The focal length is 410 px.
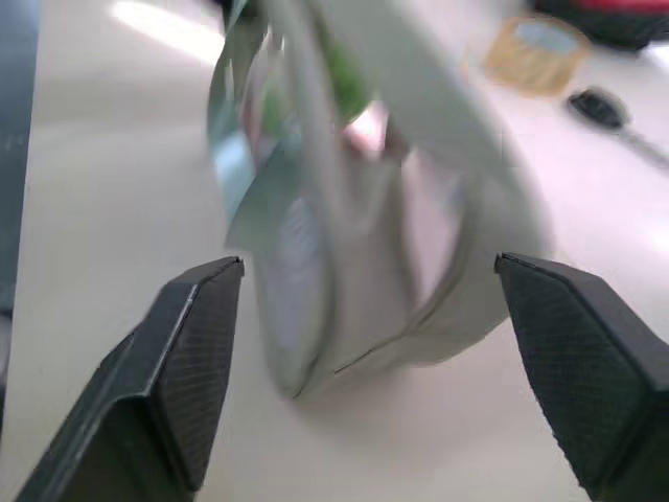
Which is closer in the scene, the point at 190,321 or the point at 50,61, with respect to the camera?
the point at 190,321

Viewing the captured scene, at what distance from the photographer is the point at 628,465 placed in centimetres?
6.1

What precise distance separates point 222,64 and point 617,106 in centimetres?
44.1

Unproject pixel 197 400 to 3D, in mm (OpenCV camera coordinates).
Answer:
(-22, 25, 69)

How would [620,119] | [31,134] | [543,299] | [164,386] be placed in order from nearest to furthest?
[164,386]
[543,299]
[31,134]
[620,119]

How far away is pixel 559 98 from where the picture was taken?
46.8cm

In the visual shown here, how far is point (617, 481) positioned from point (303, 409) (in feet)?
0.532

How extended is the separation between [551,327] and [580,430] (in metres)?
0.018

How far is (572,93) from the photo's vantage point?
47.7cm

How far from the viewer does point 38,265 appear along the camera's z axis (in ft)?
0.811

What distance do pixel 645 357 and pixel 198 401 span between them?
0.069 m

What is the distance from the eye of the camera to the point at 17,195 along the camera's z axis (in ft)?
0.913

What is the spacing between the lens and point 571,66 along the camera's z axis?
442mm

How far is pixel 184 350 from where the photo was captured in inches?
2.56

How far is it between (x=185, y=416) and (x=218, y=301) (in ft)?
0.079

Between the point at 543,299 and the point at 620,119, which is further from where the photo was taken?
the point at 620,119

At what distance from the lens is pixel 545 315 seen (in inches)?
3.15

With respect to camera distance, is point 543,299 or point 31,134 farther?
point 31,134

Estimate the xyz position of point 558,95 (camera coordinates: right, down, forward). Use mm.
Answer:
(268, -179, 472)

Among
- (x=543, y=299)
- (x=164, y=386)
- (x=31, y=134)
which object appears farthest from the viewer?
(x=31, y=134)

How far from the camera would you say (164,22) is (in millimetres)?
439

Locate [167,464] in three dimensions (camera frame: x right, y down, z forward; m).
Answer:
(-0.025, 0.033, 0.063)

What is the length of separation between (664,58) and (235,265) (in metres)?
0.739
